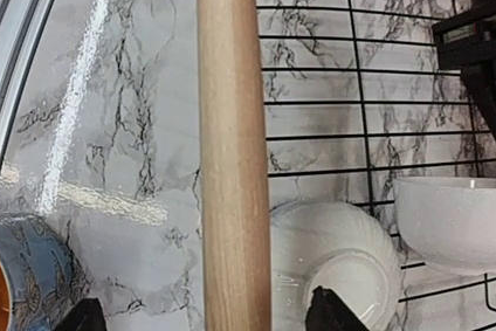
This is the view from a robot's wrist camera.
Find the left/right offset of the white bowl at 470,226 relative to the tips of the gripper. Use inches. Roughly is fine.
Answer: right 5
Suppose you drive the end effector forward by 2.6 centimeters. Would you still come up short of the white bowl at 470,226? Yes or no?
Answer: yes
